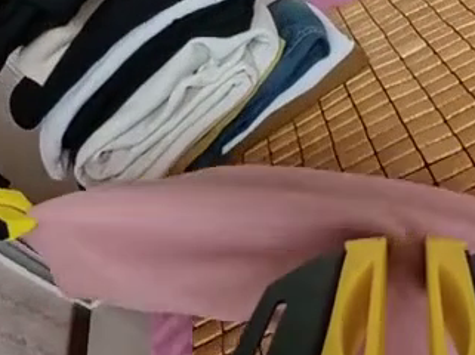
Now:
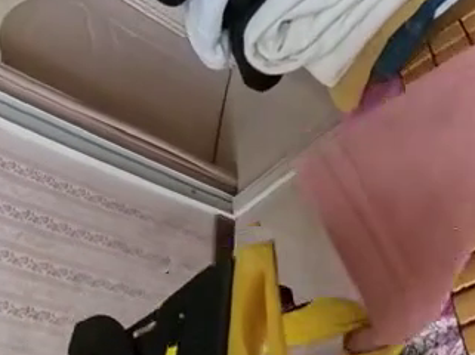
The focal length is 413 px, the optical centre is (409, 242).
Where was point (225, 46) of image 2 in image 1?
[65, 162]
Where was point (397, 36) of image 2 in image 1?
[191, 167]
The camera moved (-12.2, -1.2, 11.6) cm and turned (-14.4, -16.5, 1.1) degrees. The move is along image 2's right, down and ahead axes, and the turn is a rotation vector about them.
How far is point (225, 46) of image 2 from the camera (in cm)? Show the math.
Same point in image 1: (65, 162)
Lens distortion: too large to triangulate
Depth by eye ≈ 34.7 cm
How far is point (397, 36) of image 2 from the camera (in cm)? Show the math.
Same point in image 1: (191, 167)
Lens distortion: too large to triangulate
Depth by eye ≈ 37.2 cm
